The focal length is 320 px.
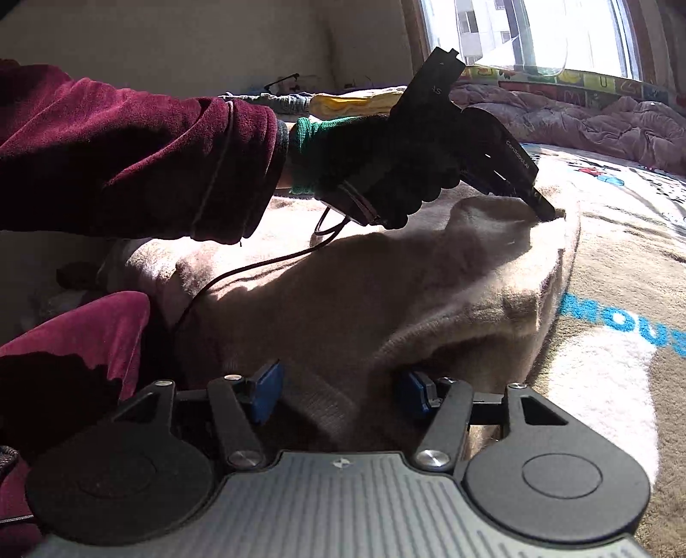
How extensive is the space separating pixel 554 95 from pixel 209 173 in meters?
1.854

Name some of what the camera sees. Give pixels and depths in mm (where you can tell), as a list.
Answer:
- window (545, 34)
- pale sweater (386, 292): 226 mm

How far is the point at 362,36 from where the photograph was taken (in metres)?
1.805

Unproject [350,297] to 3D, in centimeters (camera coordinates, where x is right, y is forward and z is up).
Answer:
(0.9, 23.1, -0.4)

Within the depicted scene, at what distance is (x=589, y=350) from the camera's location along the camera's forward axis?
0.150m

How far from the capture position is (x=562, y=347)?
160 millimetres

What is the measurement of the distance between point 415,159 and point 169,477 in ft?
0.846

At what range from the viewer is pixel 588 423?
0.112 meters

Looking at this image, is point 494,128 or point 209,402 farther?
point 494,128

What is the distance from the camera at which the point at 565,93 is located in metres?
1.131

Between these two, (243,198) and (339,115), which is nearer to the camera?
(243,198)

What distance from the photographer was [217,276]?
30.5cm

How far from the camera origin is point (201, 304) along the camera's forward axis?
0.919 feet

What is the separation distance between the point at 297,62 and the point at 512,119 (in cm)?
154.2

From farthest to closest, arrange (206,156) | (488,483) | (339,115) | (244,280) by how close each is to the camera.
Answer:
(339,115) > (244,280) > (206,156) > (488,483)

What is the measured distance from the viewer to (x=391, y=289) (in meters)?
0.226

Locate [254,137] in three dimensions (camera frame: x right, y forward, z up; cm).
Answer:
(-6.6, 22.4, 12.1)

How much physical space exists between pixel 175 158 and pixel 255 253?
0.156 metres
